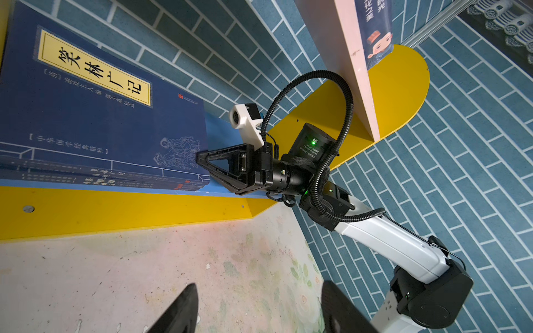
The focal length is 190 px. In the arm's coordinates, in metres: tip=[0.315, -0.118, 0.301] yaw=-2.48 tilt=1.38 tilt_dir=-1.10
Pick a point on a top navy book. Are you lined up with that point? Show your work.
Top navy book: pixel (87, 111)
Where the gripper would land if lowered vertically: below the image
Gap right in the image ≈ -0.132 m
Gap up in the image ≈ 0.141 m
Image right, in the arm's axes = (cos(yaw), sin(yaw)) = (cos(-2.48), sin(-2.48)) = (-0.789, -0.614)
Image up, in the arm's axes = (-sin(yaw), cos(yaw)) = (0.614, -0.789)
Move = gap right * image right + gap up * image up = -0.132 * (-0.789, -0.614) + 0.141 * (0.614, -0.789) = (0.191, -0.030) m
Target = tip + move = (0.315, -0.118) + (0.191, -0.030) = (0.506, -0.148) m
Length of the move = sqrt(0.191^2 + (-0.030)^2) = 0.193 m
Lined up (within 0.02 m)? 0.193 >= 0.02, so no
